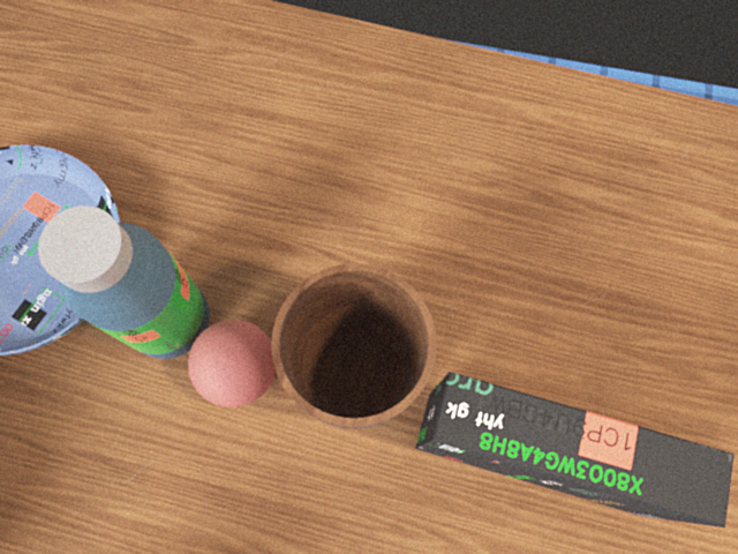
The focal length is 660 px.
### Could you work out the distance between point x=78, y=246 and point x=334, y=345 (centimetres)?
14.3 cm

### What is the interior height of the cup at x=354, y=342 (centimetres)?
9.0 cm

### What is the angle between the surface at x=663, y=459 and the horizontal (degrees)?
0 degrees

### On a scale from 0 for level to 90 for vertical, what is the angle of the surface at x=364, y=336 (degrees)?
76 degrees

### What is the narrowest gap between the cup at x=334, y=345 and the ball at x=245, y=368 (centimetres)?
1.4 cm

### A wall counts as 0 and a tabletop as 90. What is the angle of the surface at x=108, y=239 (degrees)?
90 degrees

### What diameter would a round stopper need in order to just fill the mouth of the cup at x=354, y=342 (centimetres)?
5.8 cm

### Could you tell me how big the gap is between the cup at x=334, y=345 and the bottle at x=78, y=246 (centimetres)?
5.1 cm

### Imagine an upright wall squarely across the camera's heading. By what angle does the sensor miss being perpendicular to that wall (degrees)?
17 degrees

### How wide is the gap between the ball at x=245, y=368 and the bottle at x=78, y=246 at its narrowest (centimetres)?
0.5 cm

